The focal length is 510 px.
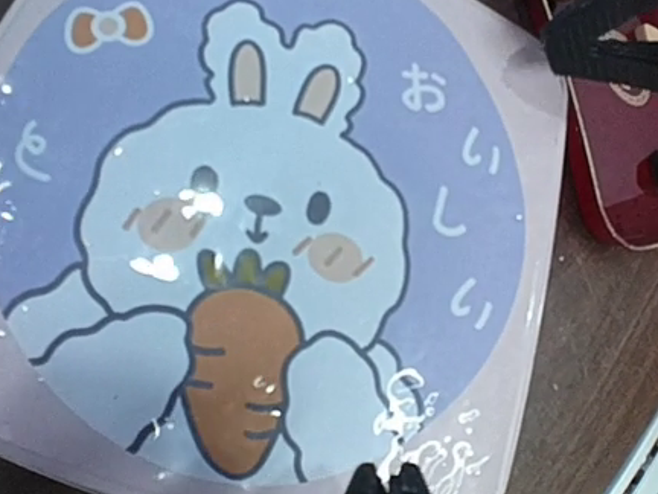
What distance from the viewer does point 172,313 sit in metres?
0.122

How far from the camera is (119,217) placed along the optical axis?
4.76 inches

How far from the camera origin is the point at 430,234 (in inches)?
5.88

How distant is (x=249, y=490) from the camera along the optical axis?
0.387 feet

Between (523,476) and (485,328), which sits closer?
(485,328)

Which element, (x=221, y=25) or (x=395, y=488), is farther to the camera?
(x=221, y=25)

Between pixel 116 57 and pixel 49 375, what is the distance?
0.273 feet

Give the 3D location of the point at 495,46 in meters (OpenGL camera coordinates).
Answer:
(0.059, 0.072, -0.167)

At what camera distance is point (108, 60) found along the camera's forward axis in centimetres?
12.5

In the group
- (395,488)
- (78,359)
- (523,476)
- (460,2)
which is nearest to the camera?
(395,488)

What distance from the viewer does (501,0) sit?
0.254m

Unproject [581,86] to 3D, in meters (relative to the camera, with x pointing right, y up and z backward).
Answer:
(0.144, 0.092, -0.260)

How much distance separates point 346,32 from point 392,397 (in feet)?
0.359

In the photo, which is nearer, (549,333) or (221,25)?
(221,25)

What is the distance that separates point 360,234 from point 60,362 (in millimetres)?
86

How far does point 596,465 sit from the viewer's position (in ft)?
0.740

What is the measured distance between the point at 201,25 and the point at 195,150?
0.126 ft

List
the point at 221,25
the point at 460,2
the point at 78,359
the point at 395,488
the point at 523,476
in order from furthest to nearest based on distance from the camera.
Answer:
the point at 523,476 > the point at 460,2 > the point at 221,25 > the point at 78,359 > the point at 395,488

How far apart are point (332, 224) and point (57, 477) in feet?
0.323

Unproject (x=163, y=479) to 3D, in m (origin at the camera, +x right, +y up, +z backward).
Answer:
(-0.041, -0.056, -0.112)

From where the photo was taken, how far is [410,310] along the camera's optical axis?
5.64 inches

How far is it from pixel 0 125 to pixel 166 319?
0.065 m

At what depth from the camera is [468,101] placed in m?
0.161
